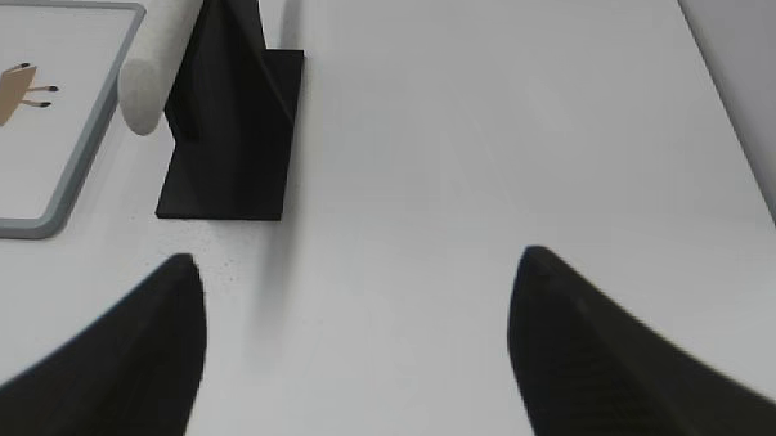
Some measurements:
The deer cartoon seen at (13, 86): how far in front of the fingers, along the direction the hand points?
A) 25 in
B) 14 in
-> B) 14 in
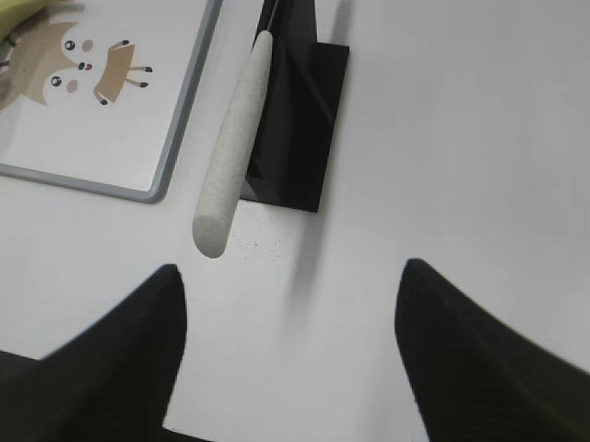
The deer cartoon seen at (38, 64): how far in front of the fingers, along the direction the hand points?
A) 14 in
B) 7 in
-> A) 14 in
